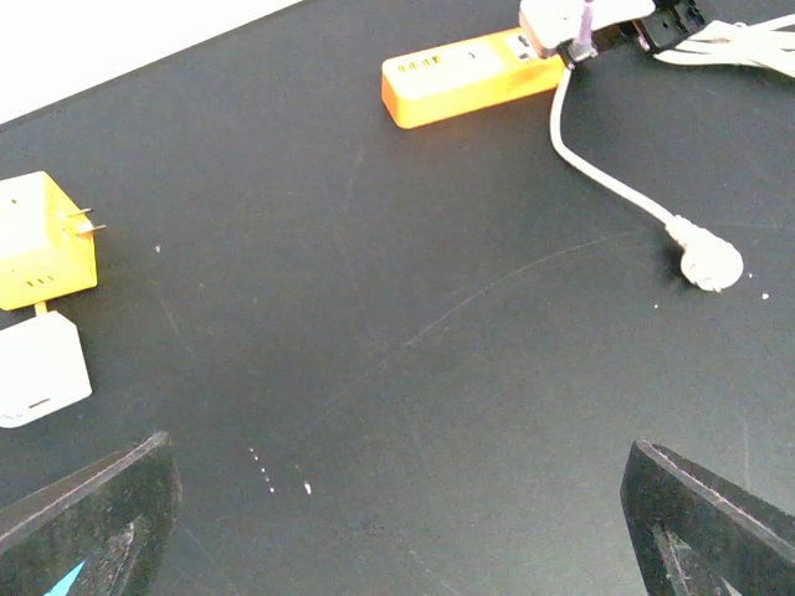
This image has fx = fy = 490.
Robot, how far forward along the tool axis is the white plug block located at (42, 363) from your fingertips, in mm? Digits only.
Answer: 164
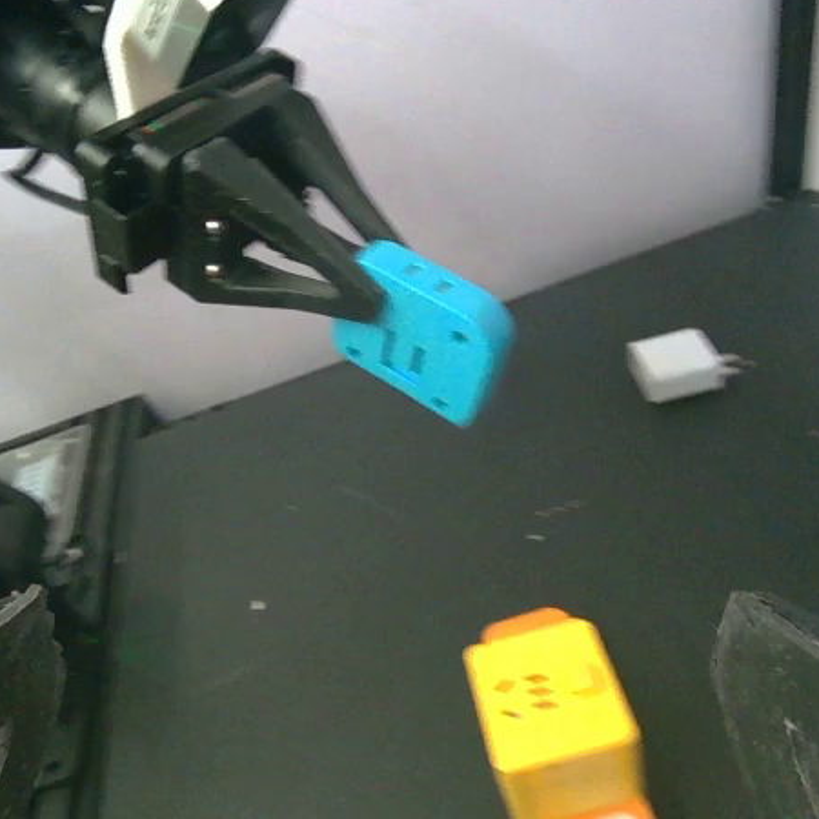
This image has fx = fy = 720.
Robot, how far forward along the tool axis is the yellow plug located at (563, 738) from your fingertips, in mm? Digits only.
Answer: 129
